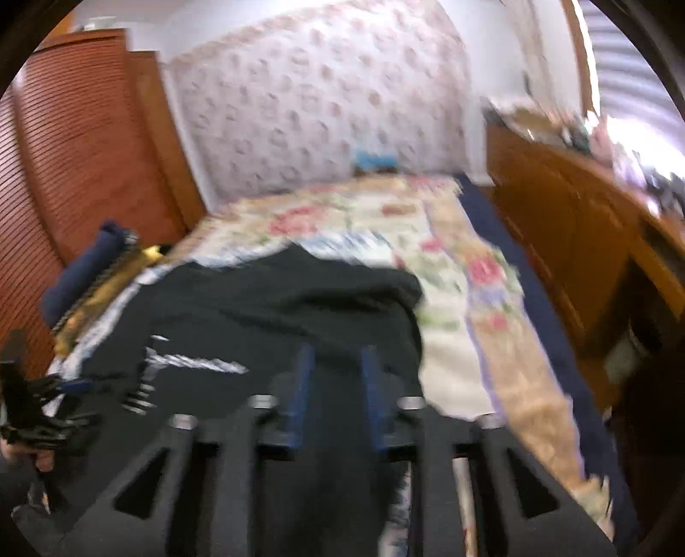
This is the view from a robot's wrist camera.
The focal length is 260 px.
Could you estimate how far the surface at 479,83 is from the camera, in m?

That's 1.31 m.

How far does the camera sit from the surface at 456,319, in m?

The depth is 0.55 m.

Work out which of the surface at 338,161 and the surface at 369,235 is closer to the camera.

The surface at 369,235 is nearer the lens.

